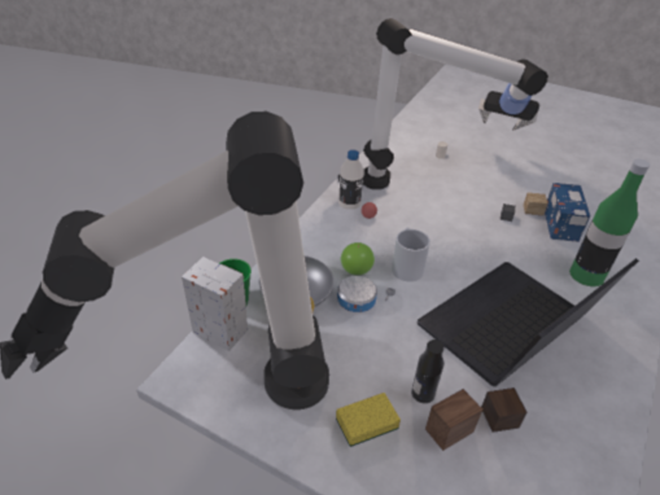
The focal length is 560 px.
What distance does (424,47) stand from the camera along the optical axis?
4.231ft

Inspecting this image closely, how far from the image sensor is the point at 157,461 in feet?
5.93

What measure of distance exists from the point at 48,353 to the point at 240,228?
1.84 m

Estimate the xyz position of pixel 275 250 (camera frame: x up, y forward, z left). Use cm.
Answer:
(-0.5, 78.2, 7.7)

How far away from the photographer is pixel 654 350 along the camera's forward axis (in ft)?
3.79

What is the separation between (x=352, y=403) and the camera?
39.27 inches

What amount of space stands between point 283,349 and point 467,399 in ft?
1.07

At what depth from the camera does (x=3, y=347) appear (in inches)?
33.54

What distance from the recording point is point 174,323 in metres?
2.26

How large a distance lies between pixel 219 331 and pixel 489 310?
0.57 meters

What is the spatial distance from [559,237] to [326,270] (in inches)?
23.38

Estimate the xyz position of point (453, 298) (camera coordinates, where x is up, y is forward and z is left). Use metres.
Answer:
(-0.112, 1.226, -0.265)

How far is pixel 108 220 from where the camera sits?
76.6 centimetres

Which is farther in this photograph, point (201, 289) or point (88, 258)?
point (201, 289)

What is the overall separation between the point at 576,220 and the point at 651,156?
54.5 cm

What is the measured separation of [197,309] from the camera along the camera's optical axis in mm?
1073

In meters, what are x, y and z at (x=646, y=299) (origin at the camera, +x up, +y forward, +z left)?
(-0.116, 1.262, -0.691)

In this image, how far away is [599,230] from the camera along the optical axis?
120.1cm

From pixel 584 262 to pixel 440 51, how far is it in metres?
0.57

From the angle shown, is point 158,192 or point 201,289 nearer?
point 158,192

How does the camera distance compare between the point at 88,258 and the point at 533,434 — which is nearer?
the point at 88,258
